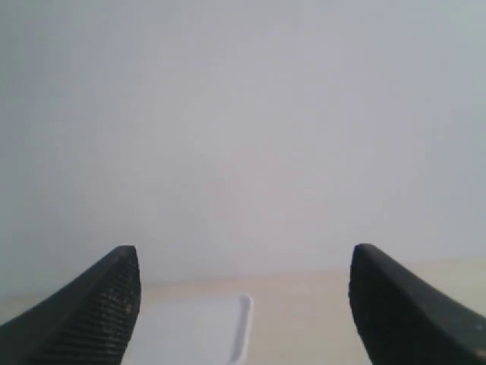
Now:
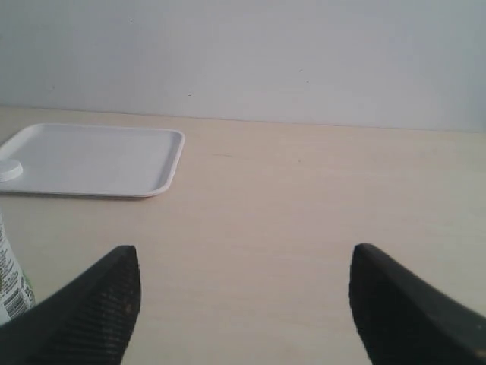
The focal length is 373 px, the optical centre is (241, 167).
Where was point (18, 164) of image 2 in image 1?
out of view
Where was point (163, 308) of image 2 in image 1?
out of view
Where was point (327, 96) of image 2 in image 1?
[394, 248]
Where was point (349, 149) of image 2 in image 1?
hidden
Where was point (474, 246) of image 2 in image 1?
out of view
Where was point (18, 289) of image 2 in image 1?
out of view
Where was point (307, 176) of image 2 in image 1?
hidden
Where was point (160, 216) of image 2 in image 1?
out of view
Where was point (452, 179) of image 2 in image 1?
out of view
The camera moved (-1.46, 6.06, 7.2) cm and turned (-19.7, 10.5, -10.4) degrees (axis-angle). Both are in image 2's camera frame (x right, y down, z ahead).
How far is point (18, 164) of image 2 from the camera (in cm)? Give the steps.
In image 1: out of view, so can't triangulate
Depth ≈ 51.8 cm
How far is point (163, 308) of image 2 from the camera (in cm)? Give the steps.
In image 1: out of view, so can't triangulate
Depth ≈ 33.7 cm
